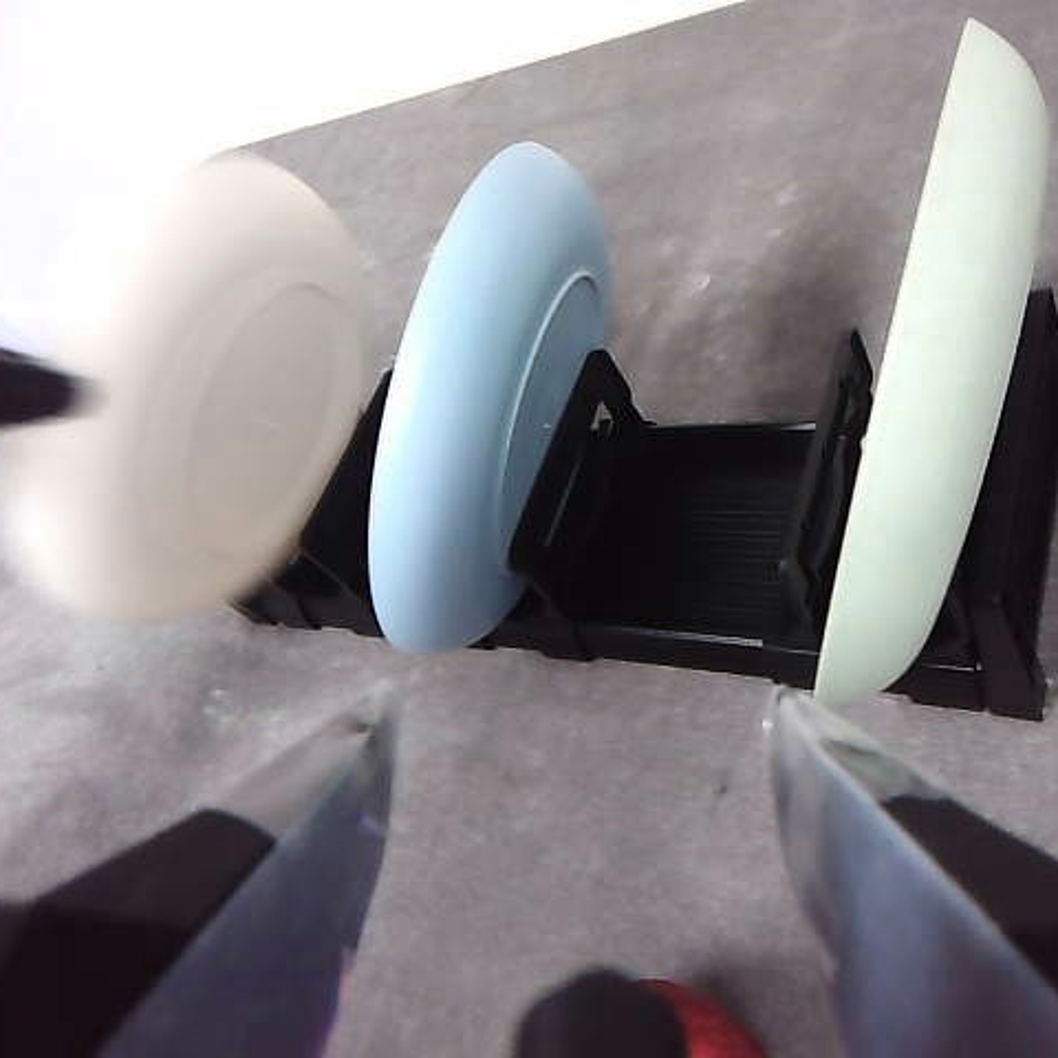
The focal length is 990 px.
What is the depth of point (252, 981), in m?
0.087
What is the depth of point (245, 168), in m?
0.365
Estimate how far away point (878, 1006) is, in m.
0.099
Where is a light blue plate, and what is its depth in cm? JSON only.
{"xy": [508, 318], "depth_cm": 31.0}
